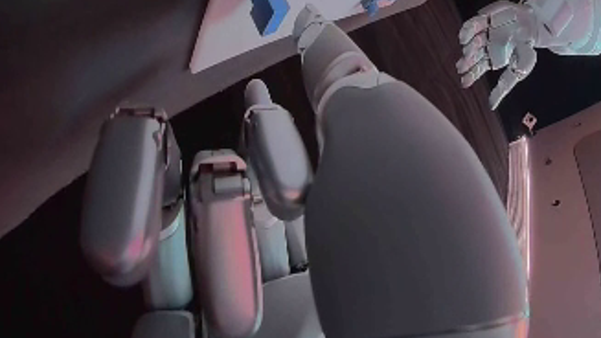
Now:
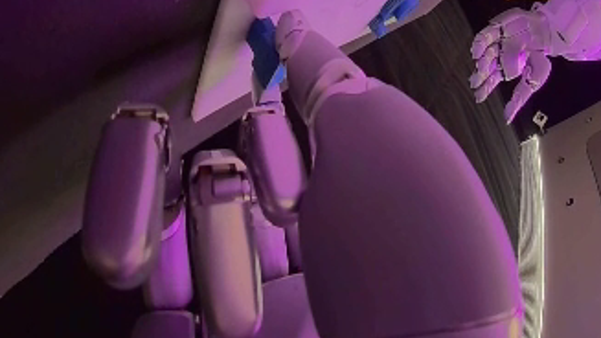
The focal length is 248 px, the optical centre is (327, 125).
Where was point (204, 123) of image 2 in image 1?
[203, 78]
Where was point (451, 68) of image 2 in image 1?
[442, 64]
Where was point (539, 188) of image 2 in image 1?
[526, 188]
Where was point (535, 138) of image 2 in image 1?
[524, 139]
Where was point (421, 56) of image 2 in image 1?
[414, 47]
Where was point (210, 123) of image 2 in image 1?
[209, 80]
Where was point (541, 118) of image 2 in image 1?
[530, 120]
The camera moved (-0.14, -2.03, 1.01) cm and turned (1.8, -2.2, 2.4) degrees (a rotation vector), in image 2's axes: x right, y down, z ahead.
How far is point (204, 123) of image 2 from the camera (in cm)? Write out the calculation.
Match in image 1: (203, 78)
Lens distortion: too large to triangulate
Depth by eye ≈ 20.5 cm
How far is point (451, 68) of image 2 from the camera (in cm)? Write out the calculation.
Match in image 1: (442, 64)
Lens distortion: too large to triangulate
Depth by eye ≈ 158.7 cm
